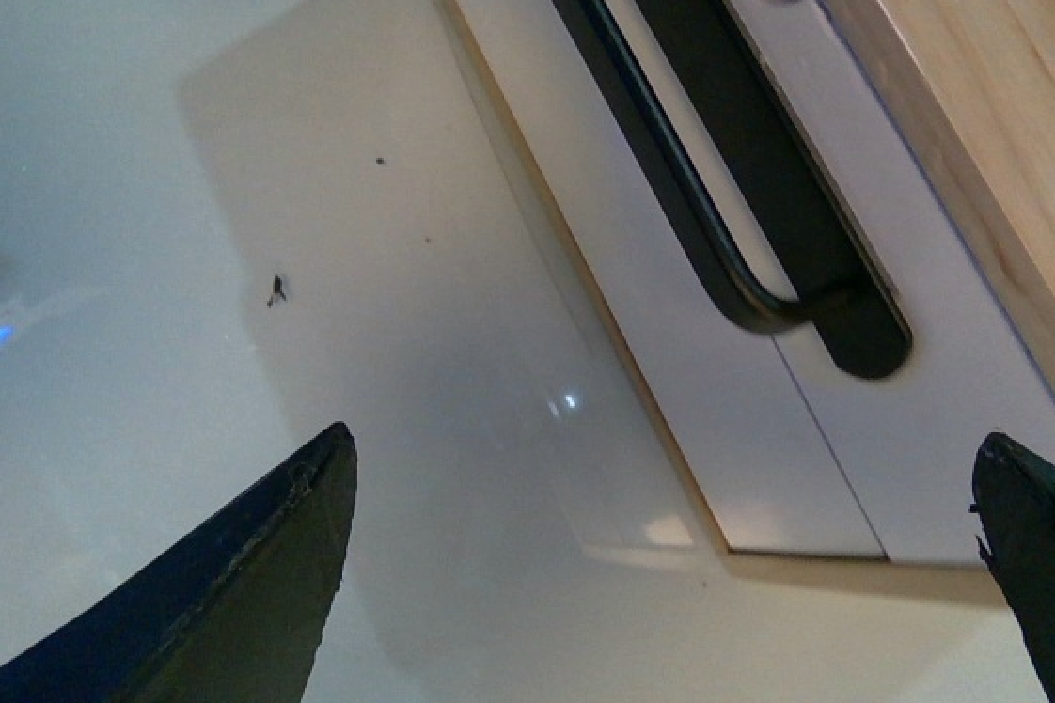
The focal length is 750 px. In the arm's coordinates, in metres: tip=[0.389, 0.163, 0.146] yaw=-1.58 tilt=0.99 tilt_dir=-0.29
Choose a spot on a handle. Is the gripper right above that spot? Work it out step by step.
Handle: pixel (847, 301)
Going straight down, the gripper lands at: (393, 550)
Offset right in the image ~ 0.076 m
Offset up in the image ~ 0.051 m
Image right, in the arm's axes = (cos(yaw), sin(yaw)) = (cos(-1.58), sin(-1.58)) = (-0.009, -1.000)
Image up, in the arm's axes = (-sin(yaw), cos(yaw)) = (1.000, -0.009)
Move = offset right * image right + offset up * image up = 0.076 * (-0.009, -1.000) + 0.051 * (1.000, -0.009) = (0.050, -0.076) m
Goal = tip + move = (0.389, 0.163) + (0.050, -0.076) = (0.439, 0.087) m
Distance to move = sqrt(0.050**2 + (-0.076)**2) = 0.091 m
Lined up (within 0.02 m)? 0.091 >= 0.02, so no
